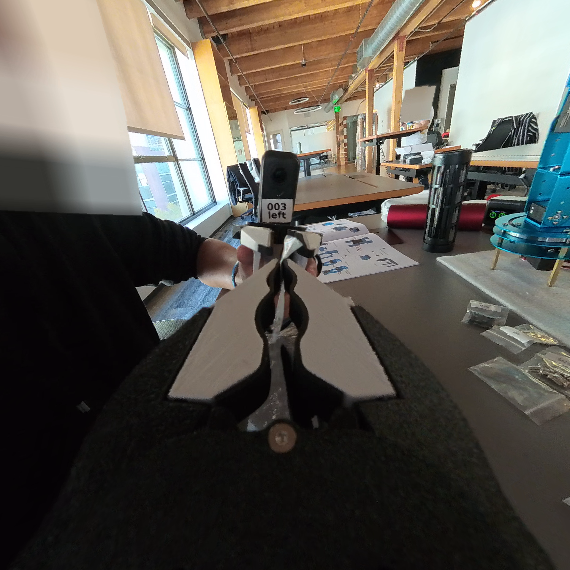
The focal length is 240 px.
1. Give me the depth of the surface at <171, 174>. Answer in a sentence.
Relative to the camera, the surface at <171, 174> sits at a depth of 11.2 feet.
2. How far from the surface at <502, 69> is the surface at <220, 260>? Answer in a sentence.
The distance separating the surface at <220, 260> and the surface at <502, 69> is roughly 22.7 feet.
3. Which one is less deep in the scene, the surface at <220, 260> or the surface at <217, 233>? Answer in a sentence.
Weighing the surface at <220, 260> against the surface at <217, 233> for camera distance, the nearer is the surface at <220, 260>.
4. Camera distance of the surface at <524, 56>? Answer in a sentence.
The z-distance from the camera to the surface at <524, 56> is 13.1 feet.
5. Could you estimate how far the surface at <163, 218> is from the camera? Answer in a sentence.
In this image, the depth of the surface at <163, 218> is roughly 10.2 feet.
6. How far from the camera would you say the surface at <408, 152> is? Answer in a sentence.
The surface at <408, 152> sits 9.2 feet from the camera.
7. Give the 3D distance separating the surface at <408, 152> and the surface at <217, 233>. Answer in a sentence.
The vector from the surface at <408, 152> to the surface at <217, 233> has a length of 9.7 feet.
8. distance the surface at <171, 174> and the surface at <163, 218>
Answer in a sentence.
Measured point to point, the surface at <171, 174> and the surface at <163, 218> are 2.6 feet apart.
